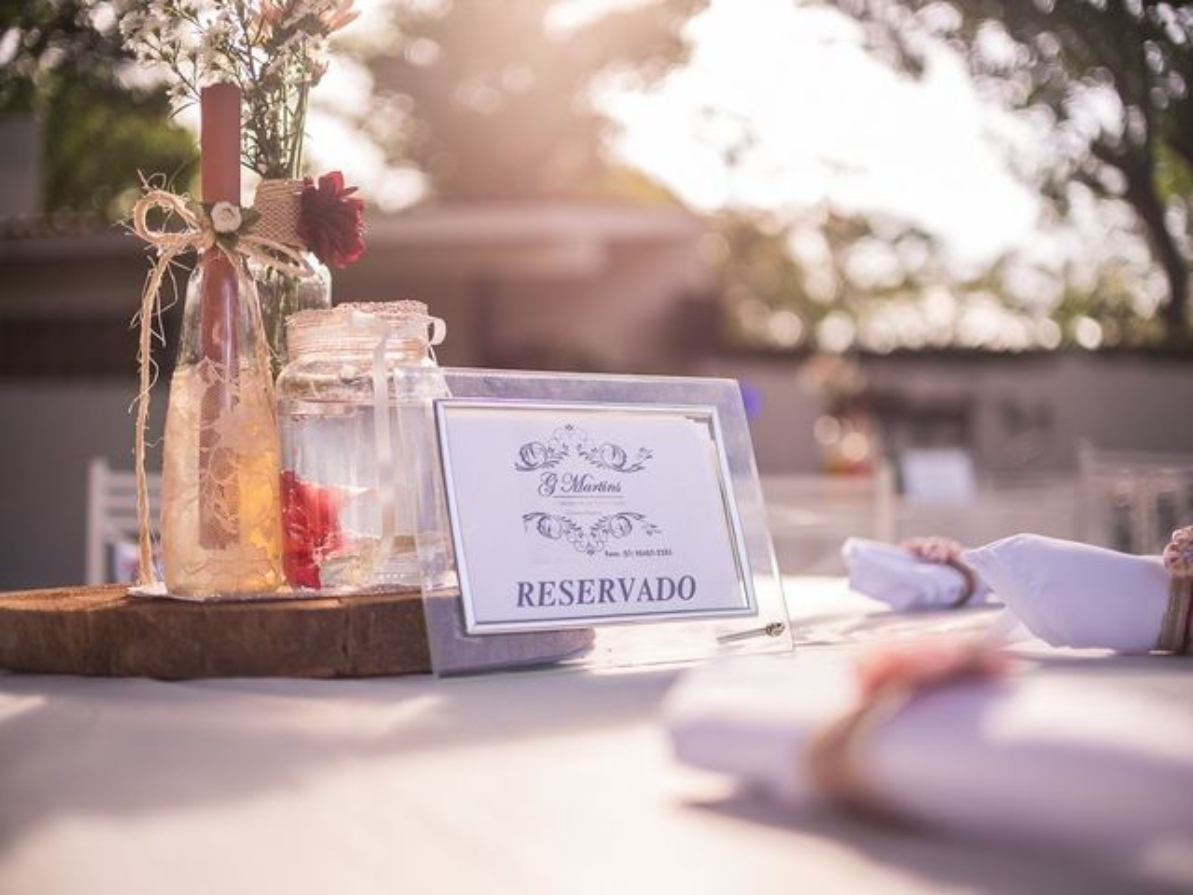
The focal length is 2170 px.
> What depth does the camera see the spot at pixel (1072,715) at? Report lengths in inches.
28.4 in, roughly.
> Tell me the distance from the camera to the clear glass bottle with lace at (220,442). Report lengths in inches.
Approximately 41.5 in.
> Which object, the mason jar at (360,450) or the rolled napkin at (951,752), has more distance to the camera?
The mason jar, it's more distant.
> depth of the white napkin at (1076,592)
Report lengths in inches.
Roughly 42.3 in from the viewpoint.
> What's the depth of the red candle at (219,297) in this frame? Report lengths in inches.
The red candle at (219,297) sits about 42.5 in away.
